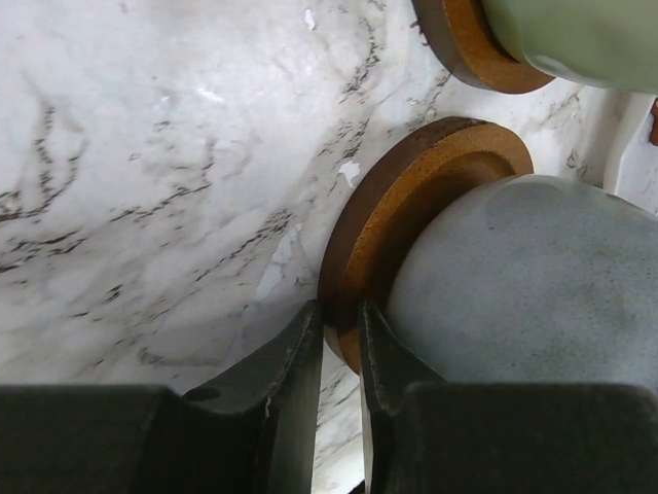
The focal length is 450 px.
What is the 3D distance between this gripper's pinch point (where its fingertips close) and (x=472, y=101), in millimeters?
87

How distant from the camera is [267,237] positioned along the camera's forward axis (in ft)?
0.420

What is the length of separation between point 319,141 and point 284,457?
0.268 ft

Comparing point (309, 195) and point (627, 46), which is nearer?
point (627, 46)

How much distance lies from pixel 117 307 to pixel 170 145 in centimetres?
4.1

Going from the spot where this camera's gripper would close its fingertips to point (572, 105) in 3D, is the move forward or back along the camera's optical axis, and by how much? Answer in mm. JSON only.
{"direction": "forward", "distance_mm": 48}

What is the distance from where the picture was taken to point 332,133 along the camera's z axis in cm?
12.6

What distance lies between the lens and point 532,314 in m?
0.107

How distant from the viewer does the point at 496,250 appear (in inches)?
4.76

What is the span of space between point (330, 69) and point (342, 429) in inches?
5.96

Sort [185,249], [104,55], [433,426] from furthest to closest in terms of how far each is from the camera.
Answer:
1. [185,249]
2. [104,55]
3. [433,426]

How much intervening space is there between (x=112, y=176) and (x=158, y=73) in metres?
0.024

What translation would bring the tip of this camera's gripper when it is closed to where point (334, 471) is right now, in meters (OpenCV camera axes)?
(-0.001, 0.086, 0.061)

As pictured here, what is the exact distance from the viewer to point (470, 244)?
4.98 inches

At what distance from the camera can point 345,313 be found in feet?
0.480

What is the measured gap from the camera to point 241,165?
11.4 cm

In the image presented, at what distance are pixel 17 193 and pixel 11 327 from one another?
0.030 meters

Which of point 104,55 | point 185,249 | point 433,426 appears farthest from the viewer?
point 185,249

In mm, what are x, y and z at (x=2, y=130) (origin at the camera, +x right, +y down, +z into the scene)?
(-58, -21, 83)

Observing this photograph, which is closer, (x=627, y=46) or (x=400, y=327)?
(x=627, y=46)

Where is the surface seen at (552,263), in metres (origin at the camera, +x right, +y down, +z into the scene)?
(0.057, 0.004, 0.110)

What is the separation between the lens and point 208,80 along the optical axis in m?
0.100

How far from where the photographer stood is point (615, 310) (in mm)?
98

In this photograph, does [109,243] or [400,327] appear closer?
[109,243]

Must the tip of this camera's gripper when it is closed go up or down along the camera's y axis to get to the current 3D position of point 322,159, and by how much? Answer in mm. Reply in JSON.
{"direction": "up", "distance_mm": 46}

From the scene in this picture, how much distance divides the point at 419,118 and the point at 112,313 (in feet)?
0.345

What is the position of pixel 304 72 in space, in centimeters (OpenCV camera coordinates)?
(-0.6, -4.4, 11.3)
